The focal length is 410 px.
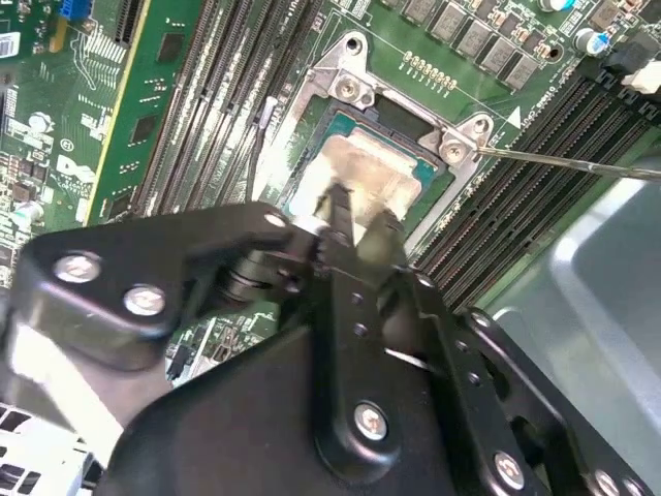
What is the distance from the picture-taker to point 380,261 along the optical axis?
0.130 meters

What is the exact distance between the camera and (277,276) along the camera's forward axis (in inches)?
4.19

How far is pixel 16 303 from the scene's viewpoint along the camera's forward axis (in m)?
0.062

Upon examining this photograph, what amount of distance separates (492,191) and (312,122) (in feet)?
0.253

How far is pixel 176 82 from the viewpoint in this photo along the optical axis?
0.472ft

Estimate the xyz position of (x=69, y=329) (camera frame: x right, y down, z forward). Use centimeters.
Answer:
(-3.8, 1.2, 6.0)

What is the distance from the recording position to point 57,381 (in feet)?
0.197

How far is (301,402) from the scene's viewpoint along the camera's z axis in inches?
2.66

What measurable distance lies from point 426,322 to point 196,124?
112 millimetres

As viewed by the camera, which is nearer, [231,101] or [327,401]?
[327,401]

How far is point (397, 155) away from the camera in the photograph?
15.5 centimetres

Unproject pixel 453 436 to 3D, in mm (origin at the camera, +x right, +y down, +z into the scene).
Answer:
(22, 34, 73)

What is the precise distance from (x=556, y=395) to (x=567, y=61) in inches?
4.45

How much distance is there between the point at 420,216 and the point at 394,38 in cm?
7.1

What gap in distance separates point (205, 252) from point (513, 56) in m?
0.123

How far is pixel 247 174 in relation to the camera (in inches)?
6.52

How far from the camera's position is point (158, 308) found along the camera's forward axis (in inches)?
2.60

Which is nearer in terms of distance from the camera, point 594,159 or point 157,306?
point 157,306

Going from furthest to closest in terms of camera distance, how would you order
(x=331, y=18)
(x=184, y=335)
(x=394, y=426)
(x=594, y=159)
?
(x=184, y=335) > (x=594, y=159) > (x=331, y=18) > (x=394, y=426)

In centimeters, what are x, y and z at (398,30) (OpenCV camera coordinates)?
(2.4, -7.3, 13.8)

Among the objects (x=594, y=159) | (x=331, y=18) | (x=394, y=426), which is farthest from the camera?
(x=594, y=159)

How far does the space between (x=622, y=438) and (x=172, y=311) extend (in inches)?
5.46
